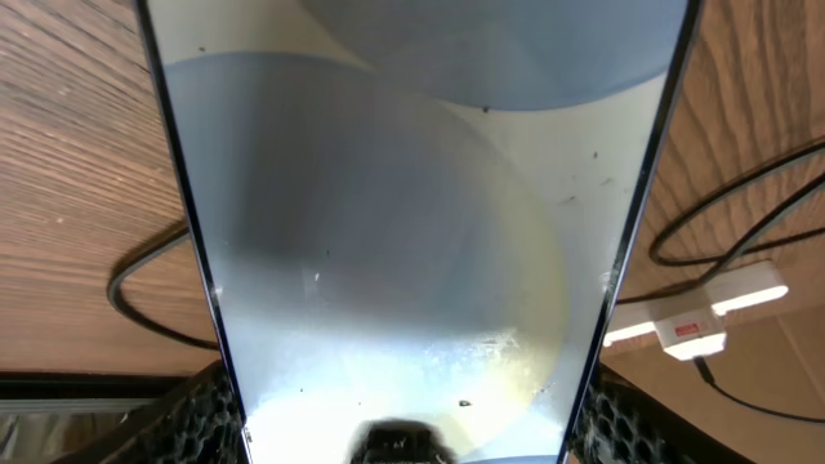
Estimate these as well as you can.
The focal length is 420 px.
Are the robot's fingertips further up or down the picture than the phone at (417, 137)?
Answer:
The robot's fingertips are further down in the picture.
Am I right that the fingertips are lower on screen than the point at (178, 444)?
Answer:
No.
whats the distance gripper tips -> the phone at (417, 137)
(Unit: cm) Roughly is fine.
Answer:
The phone at (417, 137) lies roughly 6 cm from the fingertips.
